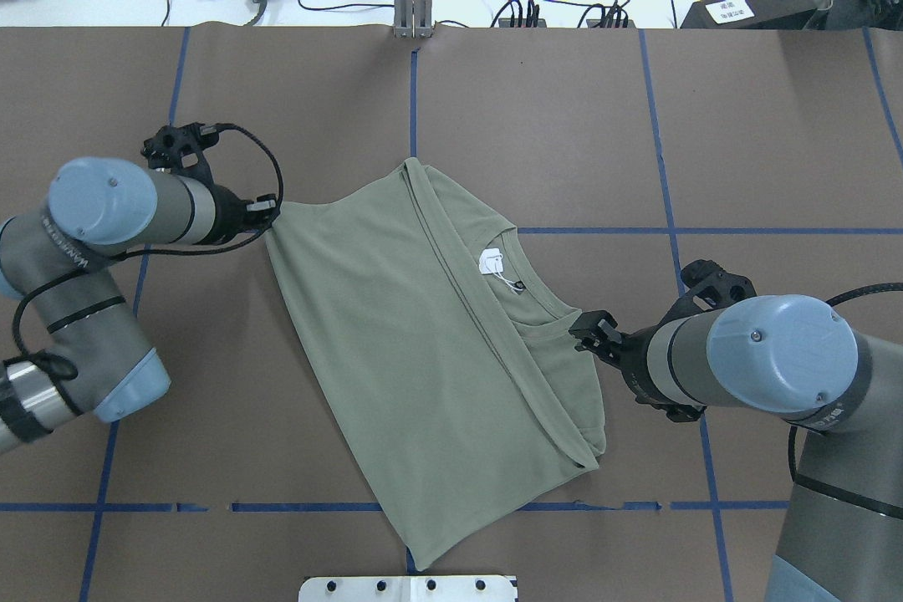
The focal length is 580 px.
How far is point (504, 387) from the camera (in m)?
0.81
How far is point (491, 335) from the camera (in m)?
0.83
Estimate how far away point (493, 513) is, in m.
0.75
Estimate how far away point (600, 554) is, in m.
0.74
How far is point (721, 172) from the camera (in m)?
0.94
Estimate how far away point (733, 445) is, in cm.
79.0
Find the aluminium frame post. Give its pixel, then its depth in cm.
(412, 18), 99.1 cm
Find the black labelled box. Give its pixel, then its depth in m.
(720, 14), 1.098 m
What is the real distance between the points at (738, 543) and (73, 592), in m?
0.83
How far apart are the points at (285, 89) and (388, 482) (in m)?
0.66
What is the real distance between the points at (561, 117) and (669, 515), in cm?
63.1
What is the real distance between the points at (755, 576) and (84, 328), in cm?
82.3
